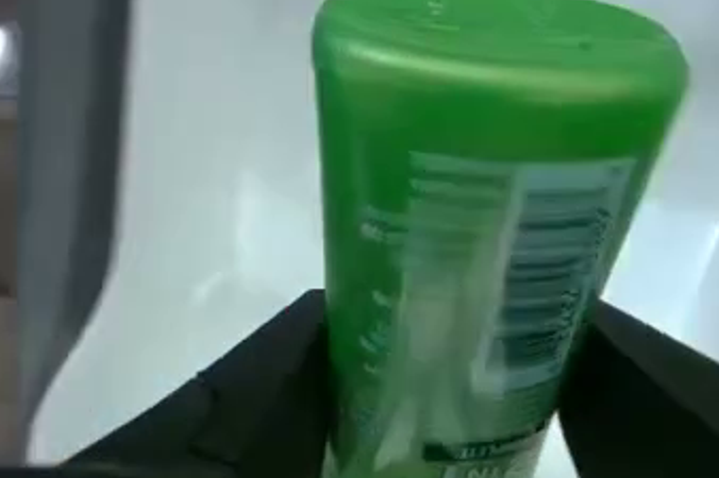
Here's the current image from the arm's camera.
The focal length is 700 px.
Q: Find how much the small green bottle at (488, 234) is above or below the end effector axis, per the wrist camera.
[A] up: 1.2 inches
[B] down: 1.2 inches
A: A
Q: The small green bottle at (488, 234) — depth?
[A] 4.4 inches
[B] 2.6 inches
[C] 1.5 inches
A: B
